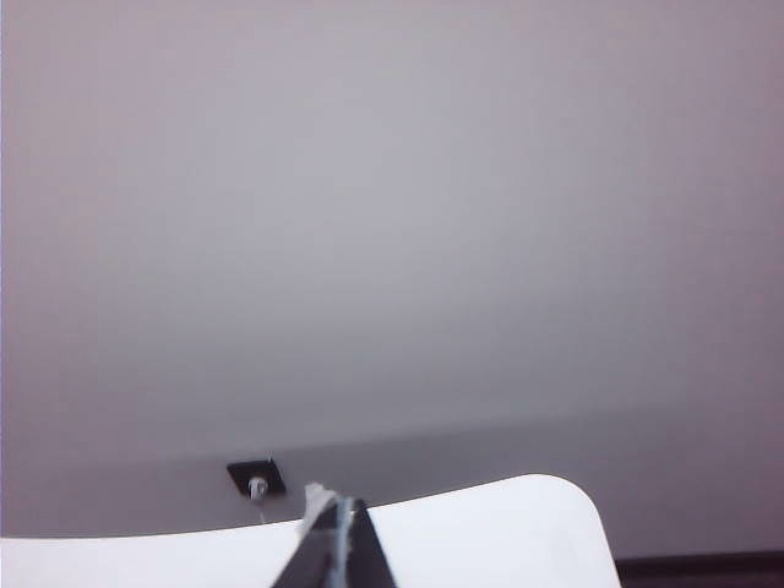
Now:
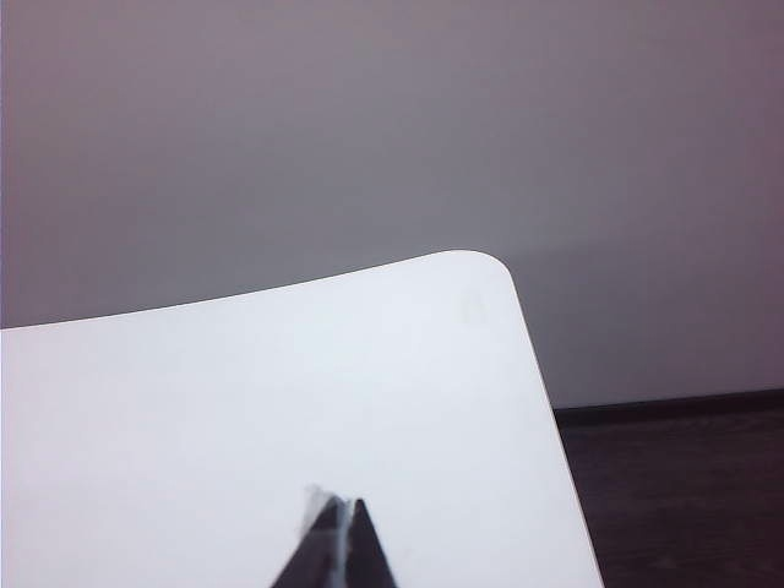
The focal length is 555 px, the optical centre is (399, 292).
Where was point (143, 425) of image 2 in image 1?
out of view
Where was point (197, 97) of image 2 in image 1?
[289, 283]
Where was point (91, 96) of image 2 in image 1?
[196, 283]
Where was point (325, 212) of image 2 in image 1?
[399, 377]
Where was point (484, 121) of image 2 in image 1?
[554, 300]
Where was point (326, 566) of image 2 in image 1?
on the gripper
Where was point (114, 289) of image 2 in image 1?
[199, 443]
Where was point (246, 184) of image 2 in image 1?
[328, 353]
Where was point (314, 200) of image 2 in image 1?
[389, 367]
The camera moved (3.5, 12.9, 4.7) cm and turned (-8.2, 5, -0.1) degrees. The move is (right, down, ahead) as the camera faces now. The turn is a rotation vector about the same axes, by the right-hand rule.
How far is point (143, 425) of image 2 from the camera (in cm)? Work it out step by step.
In image 1: out of view, so can't triangulate
Estimated depth ≈ 39.1 cm
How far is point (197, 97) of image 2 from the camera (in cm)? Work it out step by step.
In image 1: (289, 283)
Lens distortion: small
Without the rotation = (289, 283) rotated by (8.2, -5, 0.1) degrees = (236, 201)
Shift in y = 201 − 97 = 104 px
Pixels from centre = 201 − 292 = -91 px
Depth = (focal length × move down − pixels from centre × move ahead) ÷ shift = (555 × 12.9 − (-91) × 4.7) ÷ 104 = (7159.5 − (-427.7)) ÷ 104 = 7587.2 ÷ 104 = 73.0 cm
